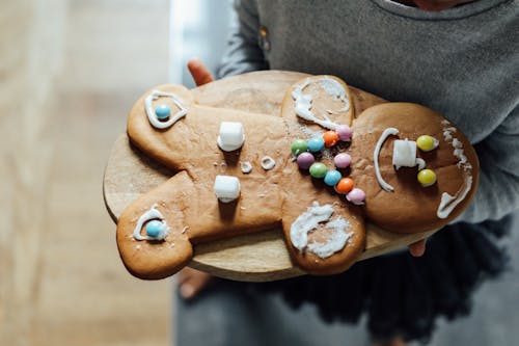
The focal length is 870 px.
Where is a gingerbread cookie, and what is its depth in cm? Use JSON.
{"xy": [285, 176], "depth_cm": 60.4}
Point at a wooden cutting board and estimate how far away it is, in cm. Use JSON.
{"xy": [252, 245], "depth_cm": 59.7}
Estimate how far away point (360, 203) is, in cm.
58.9
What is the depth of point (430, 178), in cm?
58.7
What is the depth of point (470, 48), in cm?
60.1
